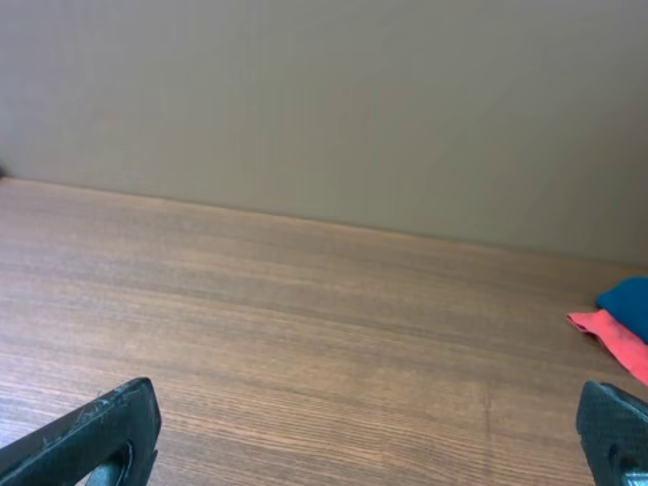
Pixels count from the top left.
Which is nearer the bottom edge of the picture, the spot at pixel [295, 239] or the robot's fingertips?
The robot's fingertips.
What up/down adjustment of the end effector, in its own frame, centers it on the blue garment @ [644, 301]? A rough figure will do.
17 centimeters down.
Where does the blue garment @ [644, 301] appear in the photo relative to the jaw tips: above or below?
Above.
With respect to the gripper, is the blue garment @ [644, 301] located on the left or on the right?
Right.
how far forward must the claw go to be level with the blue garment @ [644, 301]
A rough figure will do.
31 centimeters.
